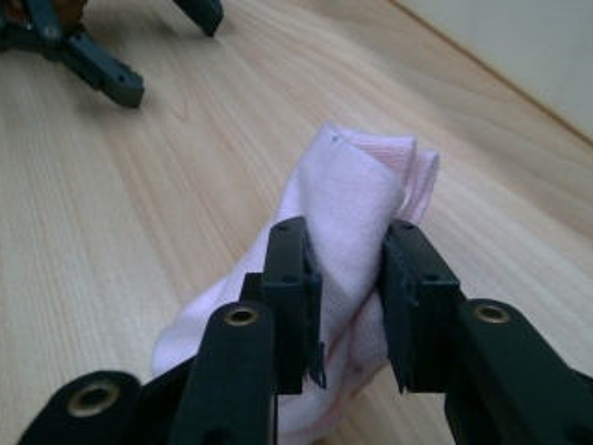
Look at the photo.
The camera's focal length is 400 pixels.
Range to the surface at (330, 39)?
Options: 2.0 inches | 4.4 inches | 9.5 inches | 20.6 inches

9.5 inches

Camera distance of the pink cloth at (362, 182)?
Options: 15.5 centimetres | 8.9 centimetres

8.9 centimetres

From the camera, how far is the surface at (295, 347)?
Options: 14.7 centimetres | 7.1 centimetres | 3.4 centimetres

7.1 centimetres

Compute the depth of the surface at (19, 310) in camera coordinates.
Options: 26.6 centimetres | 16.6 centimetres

16.6 centimetres

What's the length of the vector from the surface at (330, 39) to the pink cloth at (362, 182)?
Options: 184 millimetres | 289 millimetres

184 millimetres

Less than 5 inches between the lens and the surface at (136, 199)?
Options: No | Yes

No

